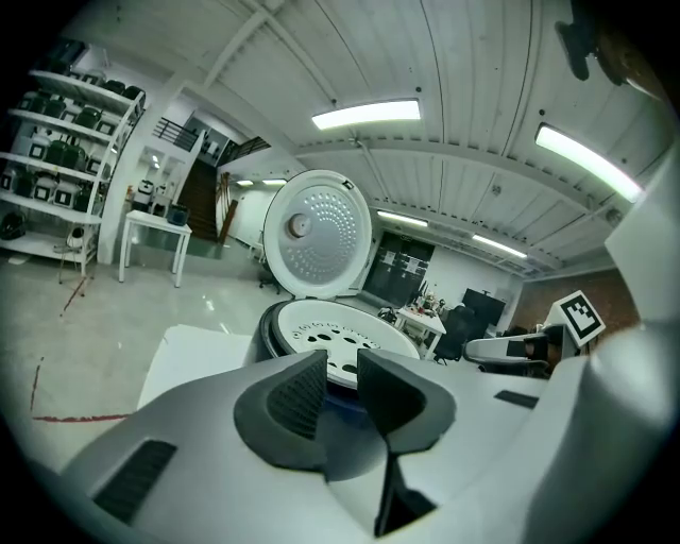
Prompt: How far back from the lens is the surface at (396,213) in feet?
Response: It's about 11.2 ft away.

Prompt: The surface at (396,213) from the surface at (353,227), distance in feet?
Response: Looks like 11.4 ft.

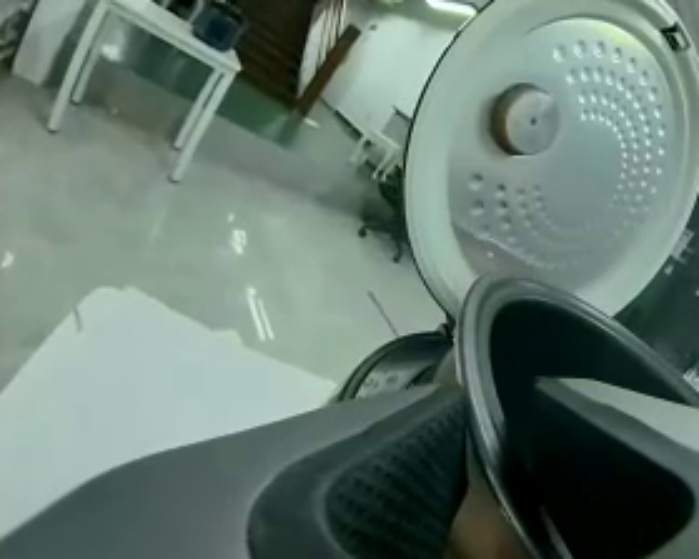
Prompt: How far back from the lens is the surface at (181,299) in feet?
Response: It's about 5.2 ft away.

Prompt: The surface at (181,299) from the surface at (216,347), distance in feet?
Response: Looks like 4.1 ft.

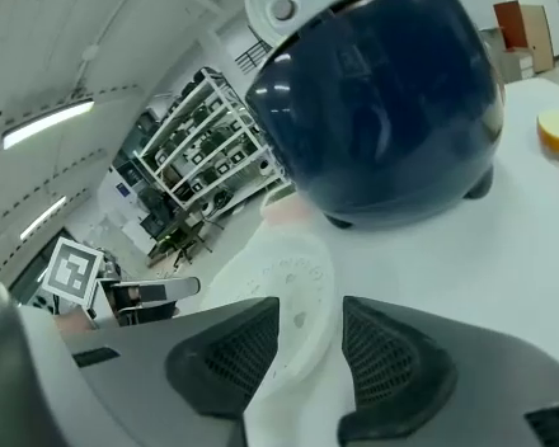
Prompt: How far back from the lens is the surface at (295,161) in feet?
Response: It's about 0.6 ft away.

Prompt: The surface at (211,268) from the surface at (306,206), distance in feet?
Response: Looks like 8.0 ft.

